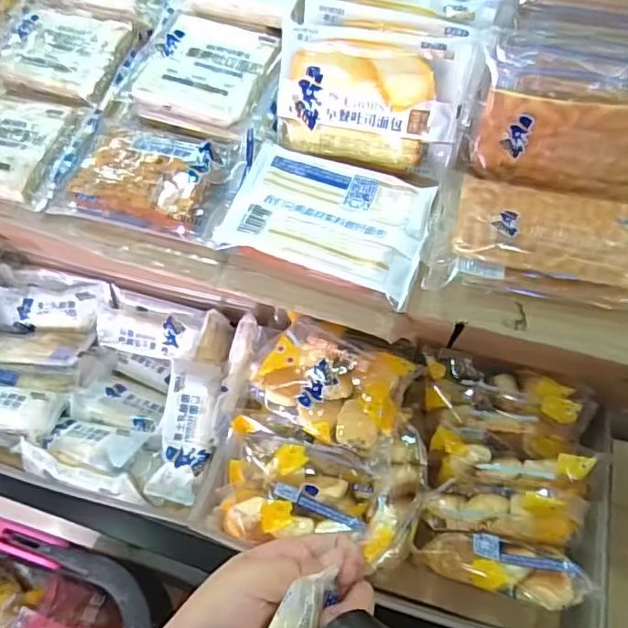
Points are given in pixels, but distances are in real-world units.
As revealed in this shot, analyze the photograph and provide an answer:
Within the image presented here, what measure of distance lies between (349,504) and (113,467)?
7.86 inches

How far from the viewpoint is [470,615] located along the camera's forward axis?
44.4cm

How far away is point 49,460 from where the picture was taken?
47.0 cm

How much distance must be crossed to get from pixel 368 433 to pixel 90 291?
318 mm

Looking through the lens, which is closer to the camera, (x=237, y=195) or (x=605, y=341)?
(x=605, y=341)

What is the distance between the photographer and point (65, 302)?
0.554 m

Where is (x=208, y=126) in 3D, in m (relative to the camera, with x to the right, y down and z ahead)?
(-0.087, -0.154, 0.455)

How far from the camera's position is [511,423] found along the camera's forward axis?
1.451ft

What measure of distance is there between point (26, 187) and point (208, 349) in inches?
8.01

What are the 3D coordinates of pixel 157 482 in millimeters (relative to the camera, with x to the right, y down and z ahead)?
(-133, 144, 469)

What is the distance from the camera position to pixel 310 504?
0.424m

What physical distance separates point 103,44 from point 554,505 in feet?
1.786

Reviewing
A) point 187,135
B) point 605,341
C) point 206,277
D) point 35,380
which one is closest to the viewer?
point 605,341

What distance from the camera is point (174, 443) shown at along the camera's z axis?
47.4 cm

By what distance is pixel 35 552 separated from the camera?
0.481 meters

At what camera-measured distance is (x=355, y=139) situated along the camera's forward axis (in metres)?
0.428

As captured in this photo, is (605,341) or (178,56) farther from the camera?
(178,56)

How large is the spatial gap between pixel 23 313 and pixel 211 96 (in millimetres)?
294

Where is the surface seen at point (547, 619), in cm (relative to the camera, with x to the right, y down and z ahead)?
(18.2, 23.8, 43.0)

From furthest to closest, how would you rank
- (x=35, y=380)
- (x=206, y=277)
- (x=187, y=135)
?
(x=35, y=380), (x=187, y=135), (x=206, y=277)

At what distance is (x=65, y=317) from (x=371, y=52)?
0.383m

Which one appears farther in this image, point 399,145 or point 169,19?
point 169,19

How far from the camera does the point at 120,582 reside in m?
0.456
